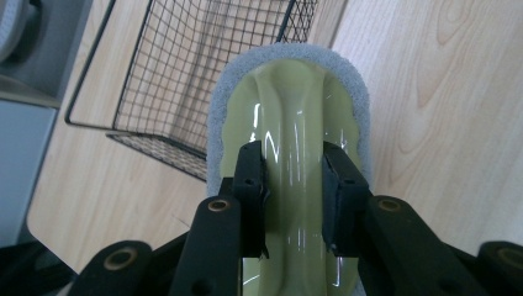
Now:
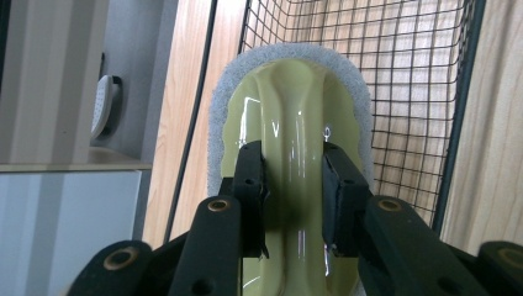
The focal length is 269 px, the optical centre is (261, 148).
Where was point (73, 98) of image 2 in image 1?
out of view
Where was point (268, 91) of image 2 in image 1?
moved
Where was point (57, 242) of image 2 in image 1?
out of view
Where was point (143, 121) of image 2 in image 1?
[65, 56]
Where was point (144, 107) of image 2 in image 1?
[68, 41]
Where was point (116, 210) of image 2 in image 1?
[17, 146]
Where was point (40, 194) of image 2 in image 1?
out of view
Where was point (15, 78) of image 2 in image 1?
out of view
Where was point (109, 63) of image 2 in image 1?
out of view
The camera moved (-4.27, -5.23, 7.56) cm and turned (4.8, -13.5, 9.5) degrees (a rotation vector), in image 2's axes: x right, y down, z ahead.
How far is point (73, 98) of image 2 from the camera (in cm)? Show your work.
Same point in image 1: out of view, so can't triangulate
Depth by eye ≈ 112.4 cm
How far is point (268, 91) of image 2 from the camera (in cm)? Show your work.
Same point in image 1: it moved, so can't triangulate
Depth by eye ≈ 9.7 cm
